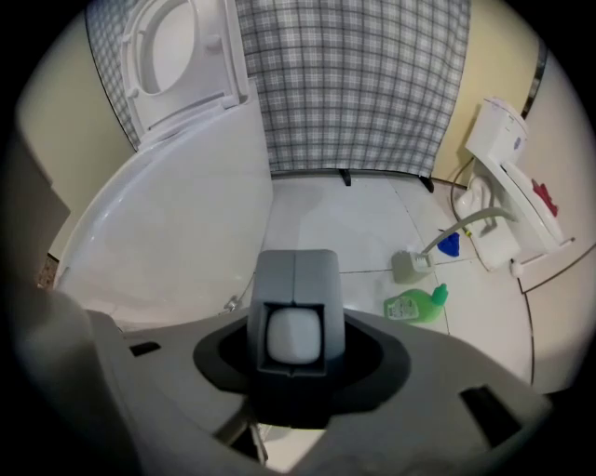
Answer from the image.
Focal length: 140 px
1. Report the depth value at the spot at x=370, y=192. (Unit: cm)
67.6 cm
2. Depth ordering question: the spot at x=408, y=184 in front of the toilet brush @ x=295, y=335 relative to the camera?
No
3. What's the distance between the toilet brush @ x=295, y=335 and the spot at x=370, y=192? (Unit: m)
0.773 m
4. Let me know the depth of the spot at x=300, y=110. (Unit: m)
0.472 m
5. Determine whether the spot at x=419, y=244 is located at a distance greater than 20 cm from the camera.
Yes
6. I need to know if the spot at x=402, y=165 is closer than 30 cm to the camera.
No
